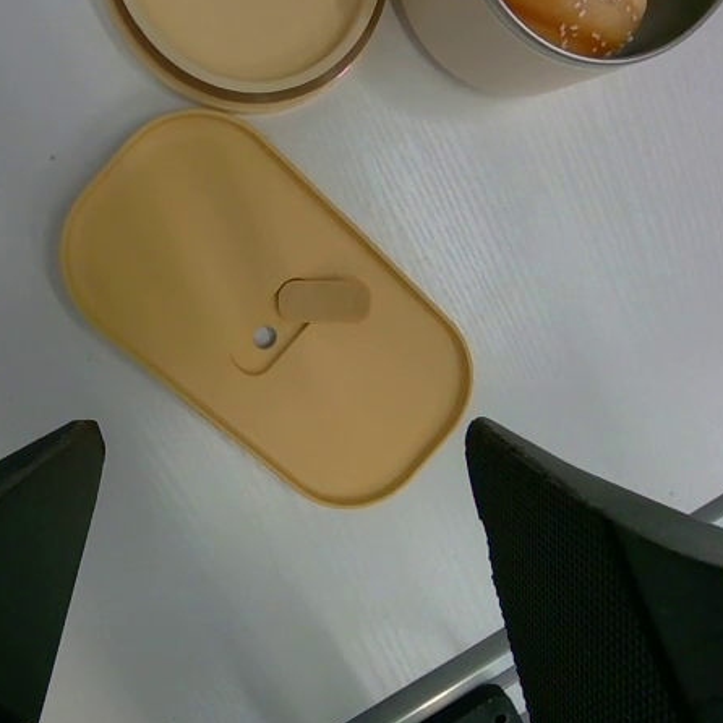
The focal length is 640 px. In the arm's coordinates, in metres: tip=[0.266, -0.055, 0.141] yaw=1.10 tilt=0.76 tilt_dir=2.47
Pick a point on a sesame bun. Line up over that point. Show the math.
Sesame bun: pixel (584, 8)
Where the gripper would land: (229, 362)
Offset right in the picture ≈ 0.123 m
Offset up in the picture ≈ 0.130 m
Picture right, in the arm's axes = (cos(yaw), sin(yaw)) = (cos(1.10), sin(1.10)) = (0.454, 0.891)
Picture up, in the arm's axes = (-sin(yaw), cos(yaw)) = (-0.891, 0.454)
Move = offset right · picture right + offset up · picture up = 0.123 · (0.454, 0.891) + 0.130 · (-0.891, 0.454) = (-0.060, 0.169) m
New position = tip + move = (0.266, -0.055) + (-0.060, 0.169) = (0.206, 0.114) m
Distance to move = √((-0.060)² + 0.169²) = 0.179 m
Lined up already (within 0.02 m)? 0.179 ≥ 0.02, so no
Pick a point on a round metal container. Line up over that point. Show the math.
Round metal container: pixel (457, 17)
Where the gripper would land: (229, 362)
Offset right in the picture ≈ 0.083 m
Offset up in the picture ≈ 0.131 m
Picture right, in the arm's axes = (cos(yaw), sin(yaw)) = (cos(1.10), sin(1.10)) = (0.454, 0.891)
Picture up, in the arm's axes = (-sin(yaw), cos(yaw)) = (-0.891, 0.454)
Move = offset right · picture right + offset up · picture up = 0.083 · (0.454, 0.891) + 0.131 · (-0.891, 0.454) = (-0.079, 0.133) m
New position = tip + move = (0.266, -0.055) + (-0.079, 0.133) = (0.187, 0.078) m
Distance to move = √((-0.079)² + 0.133²) = 0.155 m
Lined up already (within 0.02 m)? 0.155 ≥ 0.02, so no
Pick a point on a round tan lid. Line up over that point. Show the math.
Round tan lid: pixel (245, 38)
Where the gripper would land: (229, 362)
Offset right in the picture ≈ 0.008 m
Offset up in the picture ≈ 0.128 m
Picture right, in the arm's axes = (cos(yaw), sin(yaw)) = (cos(1.10), sin(1.10)) = (0.454, 0.891)
Picture up, in the arm's axes = (-sin(yaw), cos(yaw)) = (-0.891, 0.454)
Move = offset right · picture right + offset up · picture up = 0.008 · (0.454, 0.891) + 0.128 · (-0.891, 0.454) = (-0.110, 0.065) m
New position = tip + move = (0.266, -0.055) + (-0.110, 0.065) = (0.156, 0.010) m
Distance to move = √((-0.110)² + 0.065²) = 0.128 m
Lined up already (within 0.02 m)? 0.128 ≥ 0.02, so no
